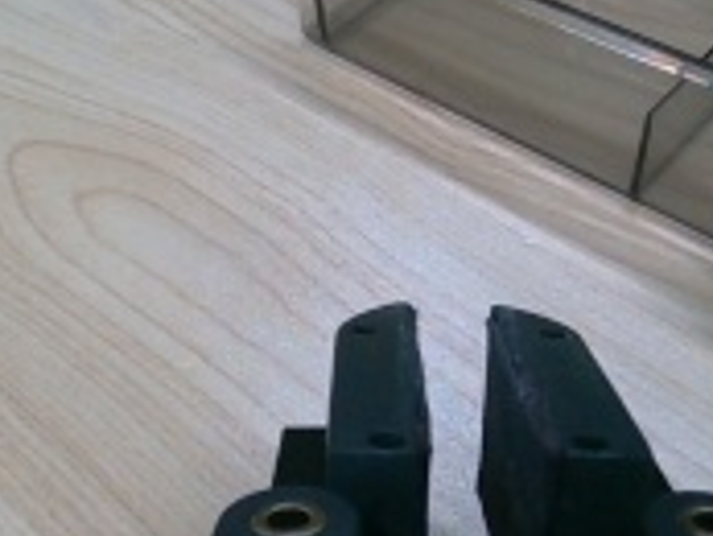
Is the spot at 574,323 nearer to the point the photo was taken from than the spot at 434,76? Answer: yes
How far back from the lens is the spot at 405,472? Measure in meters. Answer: about 0.07 m
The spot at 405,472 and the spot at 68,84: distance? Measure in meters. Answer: about 0.14 m
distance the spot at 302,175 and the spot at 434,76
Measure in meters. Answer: about 0.03 m
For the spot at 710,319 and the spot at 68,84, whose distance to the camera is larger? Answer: the spot at 68,84
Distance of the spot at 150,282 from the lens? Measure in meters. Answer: about 0.15 m
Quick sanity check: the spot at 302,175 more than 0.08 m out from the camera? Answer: yes
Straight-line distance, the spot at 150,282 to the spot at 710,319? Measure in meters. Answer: about 0.09 m
